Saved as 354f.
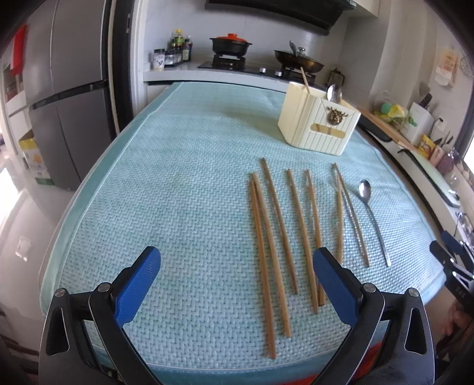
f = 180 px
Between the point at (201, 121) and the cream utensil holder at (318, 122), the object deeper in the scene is the point at (201, 121).
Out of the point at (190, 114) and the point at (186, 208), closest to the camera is the point at (186, 208).
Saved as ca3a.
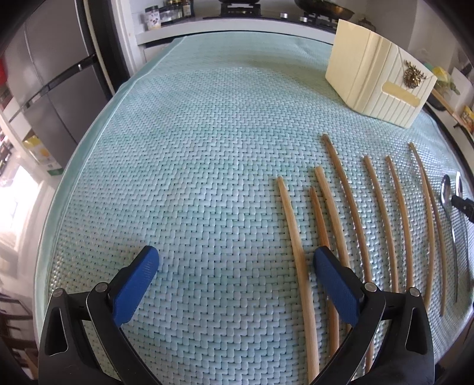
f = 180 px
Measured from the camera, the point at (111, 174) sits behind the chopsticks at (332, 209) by twenty-two millimetres.
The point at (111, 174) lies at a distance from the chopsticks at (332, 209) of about one hundred ninety-five millimetres.
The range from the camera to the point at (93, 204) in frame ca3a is one hundred twenty-nine millimetres.
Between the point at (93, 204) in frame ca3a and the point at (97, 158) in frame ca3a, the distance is fifty-nine millimetres.
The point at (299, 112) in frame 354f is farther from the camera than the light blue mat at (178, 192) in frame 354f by ninety-three millimetres.
